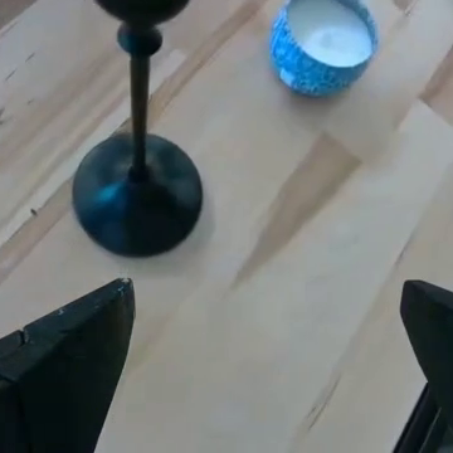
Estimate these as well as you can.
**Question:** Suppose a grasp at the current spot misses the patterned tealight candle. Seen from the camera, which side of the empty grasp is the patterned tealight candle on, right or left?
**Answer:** Right

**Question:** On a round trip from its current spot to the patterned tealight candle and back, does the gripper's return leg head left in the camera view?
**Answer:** Yes

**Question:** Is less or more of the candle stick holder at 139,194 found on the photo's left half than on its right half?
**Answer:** More

